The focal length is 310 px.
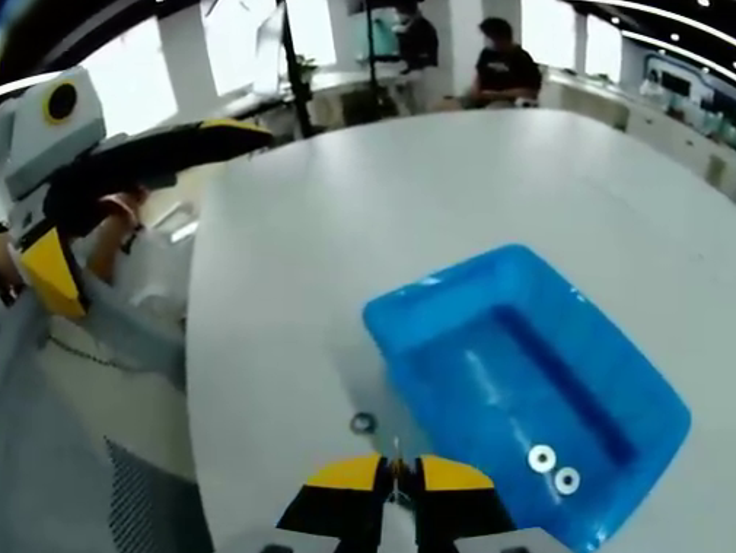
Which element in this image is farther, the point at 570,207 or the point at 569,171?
the point at 569,171

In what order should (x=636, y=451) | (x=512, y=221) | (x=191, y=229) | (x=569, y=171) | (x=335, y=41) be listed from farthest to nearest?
(x=335, y=41), (x=191, y=229), (x=569, y=171), (x=512, y=221), (x=636, y=451)

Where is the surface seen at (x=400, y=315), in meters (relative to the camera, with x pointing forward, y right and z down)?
(0.183, 0.019, 0.024)

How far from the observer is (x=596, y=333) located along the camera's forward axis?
14.4 centimetres

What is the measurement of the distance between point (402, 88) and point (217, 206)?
198.5cm

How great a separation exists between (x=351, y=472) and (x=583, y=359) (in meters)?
0.16

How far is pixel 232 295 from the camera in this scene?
0.922 ft

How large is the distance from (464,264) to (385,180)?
0.872 feet

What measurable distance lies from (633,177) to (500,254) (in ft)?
1.62

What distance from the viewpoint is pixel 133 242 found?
718 millimetres

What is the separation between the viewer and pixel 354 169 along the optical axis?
0.46 m

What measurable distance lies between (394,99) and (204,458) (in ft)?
7.65

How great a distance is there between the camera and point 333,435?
16.9 cm

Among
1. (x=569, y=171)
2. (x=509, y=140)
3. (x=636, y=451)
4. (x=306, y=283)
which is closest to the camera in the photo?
(x=636, y=451)

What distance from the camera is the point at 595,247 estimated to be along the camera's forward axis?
0.870ft

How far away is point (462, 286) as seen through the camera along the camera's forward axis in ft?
0.63

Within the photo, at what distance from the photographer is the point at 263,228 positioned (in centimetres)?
36.8

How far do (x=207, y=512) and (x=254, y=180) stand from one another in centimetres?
50.6

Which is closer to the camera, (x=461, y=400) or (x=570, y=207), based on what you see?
(x=461, y=400)

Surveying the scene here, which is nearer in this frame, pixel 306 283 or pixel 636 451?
pixel 636 451

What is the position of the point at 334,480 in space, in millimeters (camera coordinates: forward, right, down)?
(76, -11, 59)

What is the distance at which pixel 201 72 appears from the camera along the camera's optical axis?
111.94 inches

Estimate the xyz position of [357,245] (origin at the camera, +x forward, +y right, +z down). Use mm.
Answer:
(309, -10, -31)
